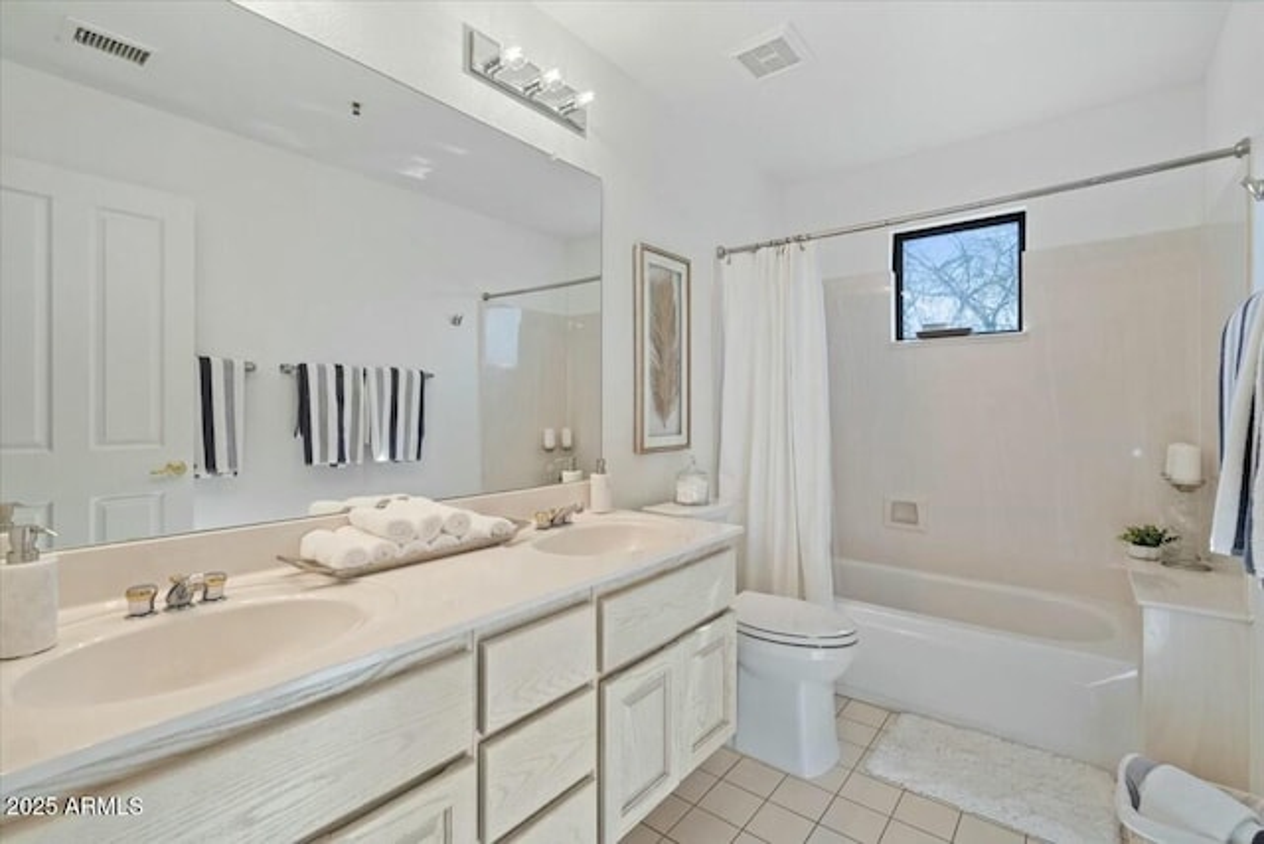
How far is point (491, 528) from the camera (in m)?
1.427
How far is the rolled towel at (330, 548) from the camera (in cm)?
116.2
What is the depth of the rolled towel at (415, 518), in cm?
129.9
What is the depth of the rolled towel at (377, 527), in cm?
124.8
